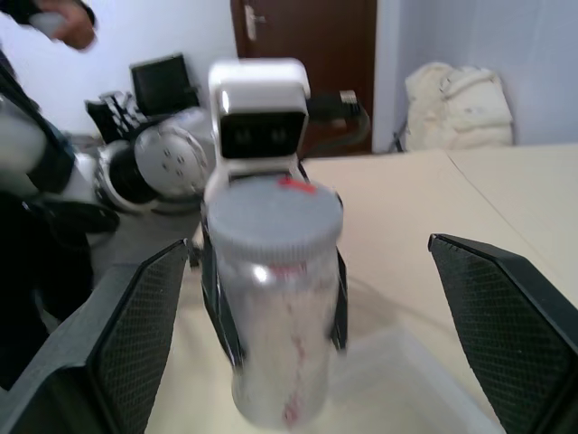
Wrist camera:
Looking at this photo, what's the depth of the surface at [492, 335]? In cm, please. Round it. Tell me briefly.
7 cm.

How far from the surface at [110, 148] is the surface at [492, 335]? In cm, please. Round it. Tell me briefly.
32 cm or so.

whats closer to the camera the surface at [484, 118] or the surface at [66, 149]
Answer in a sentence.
The surface at [66, 149] is closer to the camera.

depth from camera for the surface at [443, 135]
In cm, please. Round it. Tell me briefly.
110 cm.

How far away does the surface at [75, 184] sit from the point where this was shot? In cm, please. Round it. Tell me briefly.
Estimated at 31 cm.

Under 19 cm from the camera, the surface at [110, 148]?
No.

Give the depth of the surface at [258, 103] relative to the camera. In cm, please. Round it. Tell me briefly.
Roughly 16 cm from the viewpoint.

